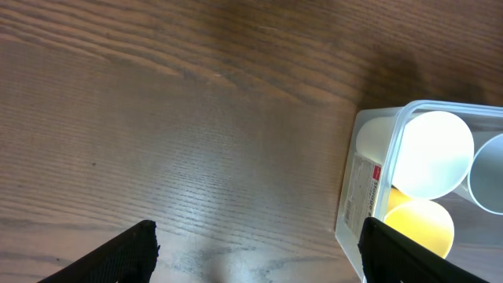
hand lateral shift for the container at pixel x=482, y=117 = right: 206 millimetres
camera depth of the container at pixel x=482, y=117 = 226 millimetres
